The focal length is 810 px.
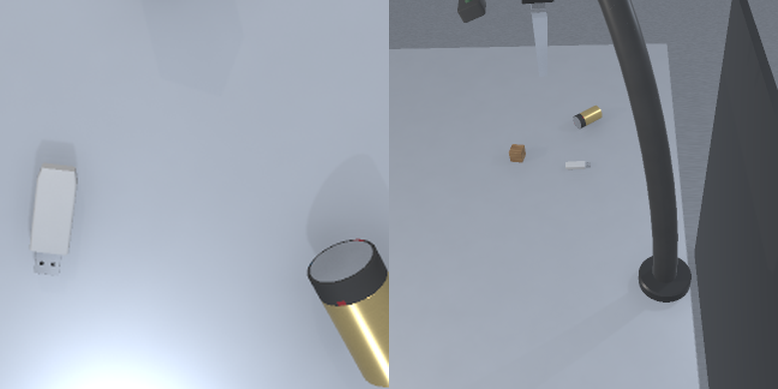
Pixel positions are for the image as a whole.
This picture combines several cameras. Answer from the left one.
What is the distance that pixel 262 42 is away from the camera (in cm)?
36.1

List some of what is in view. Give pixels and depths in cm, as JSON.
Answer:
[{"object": "USB stick", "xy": [53, 216], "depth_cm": 37.0}, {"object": "battery", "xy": [369, 313], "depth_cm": 37.7}]

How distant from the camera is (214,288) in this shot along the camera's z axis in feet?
1.32

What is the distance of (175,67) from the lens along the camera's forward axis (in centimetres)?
36.0

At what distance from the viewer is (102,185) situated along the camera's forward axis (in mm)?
376

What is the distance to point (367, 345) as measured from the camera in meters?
0.39

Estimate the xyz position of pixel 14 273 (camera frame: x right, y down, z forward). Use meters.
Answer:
(-0.087, 0.039, 0.388)

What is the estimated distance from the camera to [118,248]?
15.30 inches

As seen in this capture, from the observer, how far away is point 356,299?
37.4 cm

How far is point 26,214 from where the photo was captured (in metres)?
0.38
